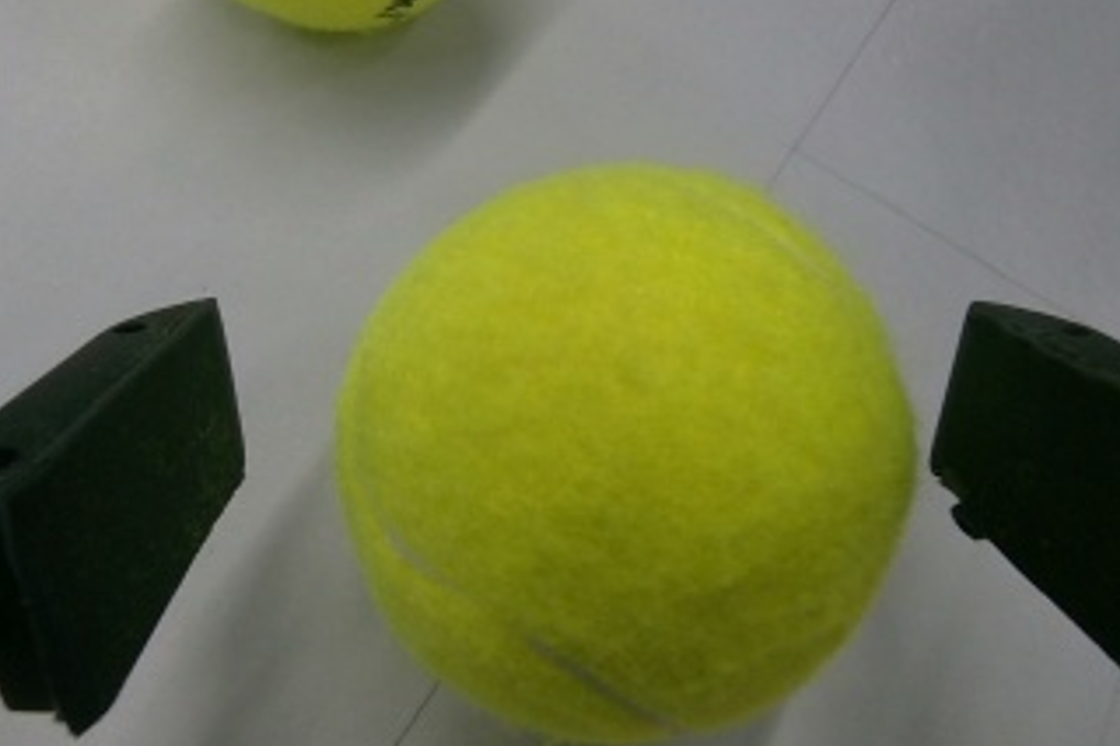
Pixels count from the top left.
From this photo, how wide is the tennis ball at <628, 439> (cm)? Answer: About 5.6 cm
